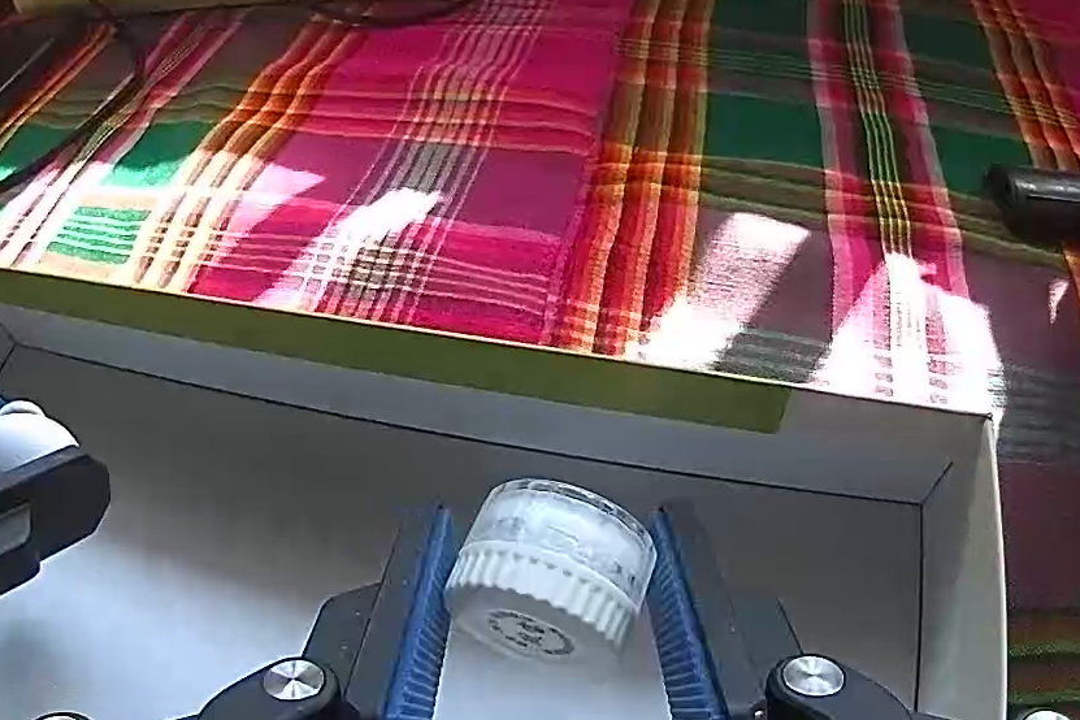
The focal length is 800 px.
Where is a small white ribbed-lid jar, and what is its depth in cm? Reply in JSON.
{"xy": [549, 593], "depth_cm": 9.8}
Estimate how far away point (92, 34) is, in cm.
32.1
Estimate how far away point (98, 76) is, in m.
0.29
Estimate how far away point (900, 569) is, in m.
0.14
